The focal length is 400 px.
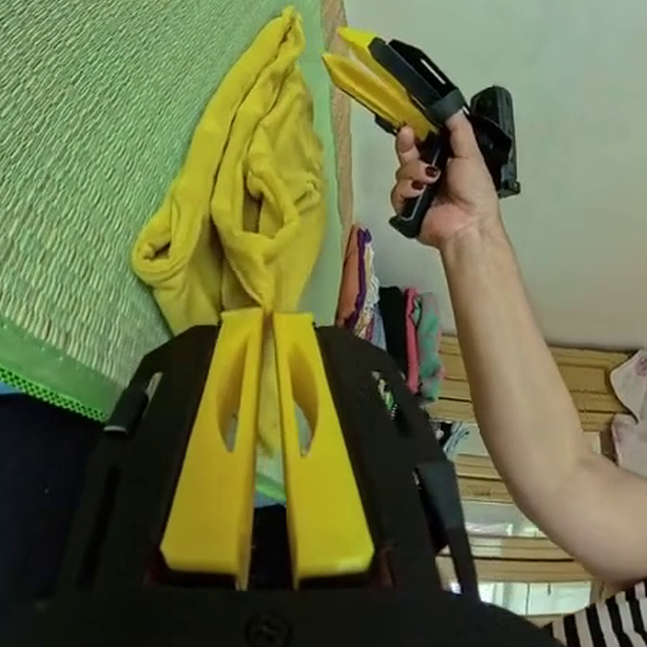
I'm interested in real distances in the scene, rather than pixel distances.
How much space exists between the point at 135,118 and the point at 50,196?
76 mm

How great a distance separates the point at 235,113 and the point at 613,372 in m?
2.505

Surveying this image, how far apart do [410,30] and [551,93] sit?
438mm

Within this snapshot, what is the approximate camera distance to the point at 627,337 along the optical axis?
1.987m

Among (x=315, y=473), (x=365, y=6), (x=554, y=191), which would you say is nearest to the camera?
(x=315, y=473)

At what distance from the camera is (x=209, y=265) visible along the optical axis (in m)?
0.241

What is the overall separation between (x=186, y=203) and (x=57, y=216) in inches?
3.25

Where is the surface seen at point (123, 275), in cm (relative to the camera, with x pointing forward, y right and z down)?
(17.5, -9.4, -2.3)

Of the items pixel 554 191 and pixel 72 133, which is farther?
pixel 554 191

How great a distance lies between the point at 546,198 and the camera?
4.221ft

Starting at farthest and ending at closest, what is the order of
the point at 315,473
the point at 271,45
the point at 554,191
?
the point at 554,191 > the point at 271,45 > the point at 315,473

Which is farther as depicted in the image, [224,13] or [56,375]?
[224,13]

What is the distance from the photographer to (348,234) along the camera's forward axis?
1.415m

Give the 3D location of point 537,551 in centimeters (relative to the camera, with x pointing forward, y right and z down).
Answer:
(167.6, 109.7, 110.6)

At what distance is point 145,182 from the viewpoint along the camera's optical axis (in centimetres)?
19.0

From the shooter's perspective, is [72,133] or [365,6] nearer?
[72,133]

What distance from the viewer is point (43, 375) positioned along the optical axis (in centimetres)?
12.3

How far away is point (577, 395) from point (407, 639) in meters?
2.423

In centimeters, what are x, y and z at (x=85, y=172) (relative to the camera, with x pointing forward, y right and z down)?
(14.3, -9.8, -6.5)

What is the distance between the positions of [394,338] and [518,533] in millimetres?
1175

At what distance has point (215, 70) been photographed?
26.4cm

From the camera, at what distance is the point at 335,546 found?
0.065 m

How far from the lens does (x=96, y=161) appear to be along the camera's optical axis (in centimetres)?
14.9
